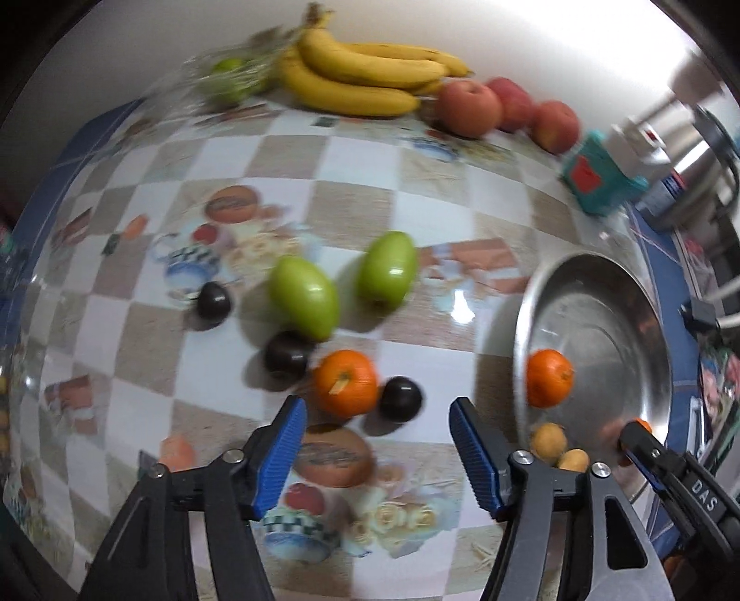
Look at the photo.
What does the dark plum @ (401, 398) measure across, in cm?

2.5 centimeters.

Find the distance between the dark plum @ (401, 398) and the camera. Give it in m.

0.150 meters.

